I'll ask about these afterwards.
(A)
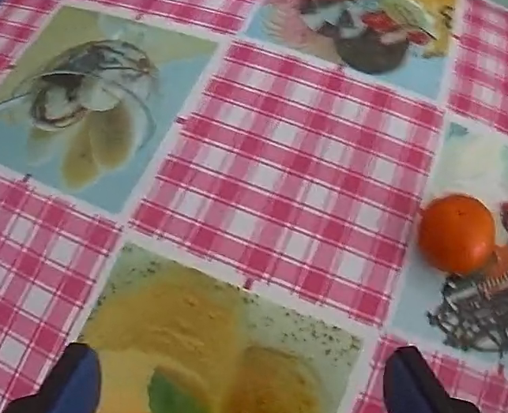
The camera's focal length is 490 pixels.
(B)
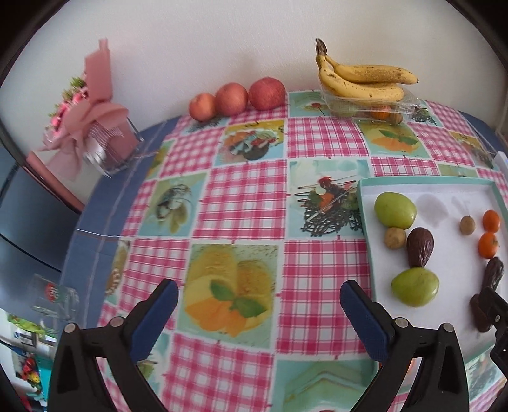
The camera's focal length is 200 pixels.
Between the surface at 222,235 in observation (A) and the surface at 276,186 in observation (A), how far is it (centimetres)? 3 cm.
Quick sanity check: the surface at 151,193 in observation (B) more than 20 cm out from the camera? Yes.
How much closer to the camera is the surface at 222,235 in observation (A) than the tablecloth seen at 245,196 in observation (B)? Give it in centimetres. 5 cm.
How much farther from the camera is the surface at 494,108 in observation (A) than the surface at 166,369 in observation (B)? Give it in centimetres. 8 cm.
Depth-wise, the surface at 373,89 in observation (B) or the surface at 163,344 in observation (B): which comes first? The surface at 163,344 in observation (B).
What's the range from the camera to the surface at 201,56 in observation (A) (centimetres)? 26 cm.
